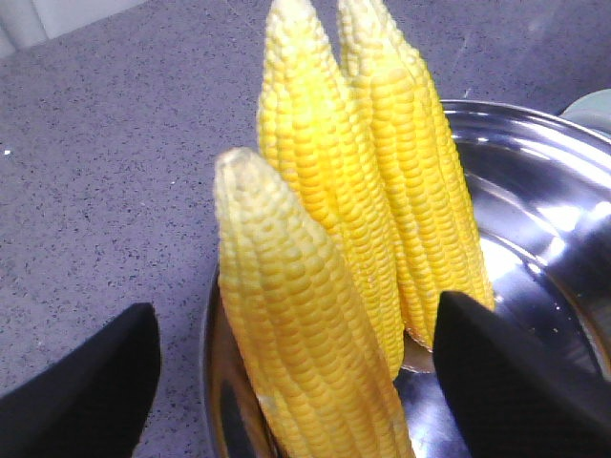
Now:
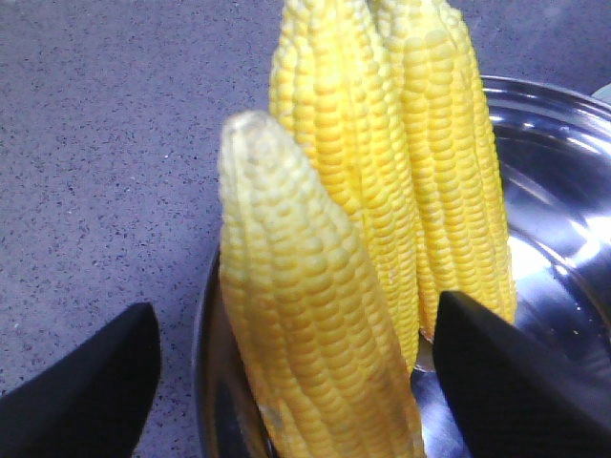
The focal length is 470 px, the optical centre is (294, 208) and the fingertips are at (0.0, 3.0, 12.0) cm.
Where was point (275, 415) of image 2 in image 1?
[271, 402]
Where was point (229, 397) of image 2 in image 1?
[232, 392]
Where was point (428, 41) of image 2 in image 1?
[390, 78]
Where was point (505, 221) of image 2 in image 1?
[475, 228]
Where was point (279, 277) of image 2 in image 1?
[266, 281]
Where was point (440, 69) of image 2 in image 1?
[402, 100]
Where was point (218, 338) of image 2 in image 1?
[220, 343]
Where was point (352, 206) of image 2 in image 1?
[331, 221]
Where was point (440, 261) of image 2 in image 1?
[417, 267]
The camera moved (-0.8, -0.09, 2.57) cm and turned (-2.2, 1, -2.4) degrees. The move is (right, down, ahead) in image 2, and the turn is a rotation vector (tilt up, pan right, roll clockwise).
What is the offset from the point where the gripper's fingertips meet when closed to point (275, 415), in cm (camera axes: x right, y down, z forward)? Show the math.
Same point in image 1: (271, 402)
Lens distortion: small
Without the rotation = (271, 402) rotated by (2.2, -1, 2.4) degrees = (256, 380)
Parallax in y = 380 - 415 = -35 px
Pixels from centre = 380 - 208 = 172 px
Depth = (focal length · move down - pixels from centre · move ahead) / parallax = (470 · (-0.09) - 172 · 2.57) / (-35) = (-42.3 - 442.04) / (-35) = -484.34 / (-35) = 13.8 cm
Right of the camera = (x - centre x) · depth / focal length = (275 - 294) · 13.8 / 470 = -0.6 cm
Down from the camera = (y - centre y) · depth / focal length = (415 - 208) · 13.8 / 470 = 6.1 cm
From the fingertips = (right, down, depth) - fingertips = (-0.6, 6.1, 13.8) - (0.0, 3.0, 12.0) = (-0.6, 3.1, 1.8) cm
Between the fingers? no
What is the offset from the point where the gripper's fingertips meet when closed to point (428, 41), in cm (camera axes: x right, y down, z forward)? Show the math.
Same point in image 1: (390, 78)
Lens distortion: small
Without the rotation = (390, 78) rotated by (2.2, -1, 2.4) degrees = (388, 63)
Parallax in x = 388 - 428 = -40 px
Pixels from centre = 388 - 294 = 94 px
Depth = (focal length · move right - pixels from centre · move ahead) / parallax = (470 · (-0.8) - 94 · 2.57) / (-40) = (-376 - 241.58) / (-40) = -617.58 / (-40) = 15.4 cm
Right of the camera = (x - centre x) · depth / focal length = (428 - 294) · 15.4 / 470 = 4.4 cm
Down from the camera = (y - centre y) · depth / focal length = (41 - 208) · 15.4 / 470 = -5.5 cm
From the fingertips = (right, down, depth) - fingertips = (4.4, -5.5, 15.4) - (0.0, 3.0, 12.0) = (4.4, -8.5, 3.4) cm
Between the fingers? no
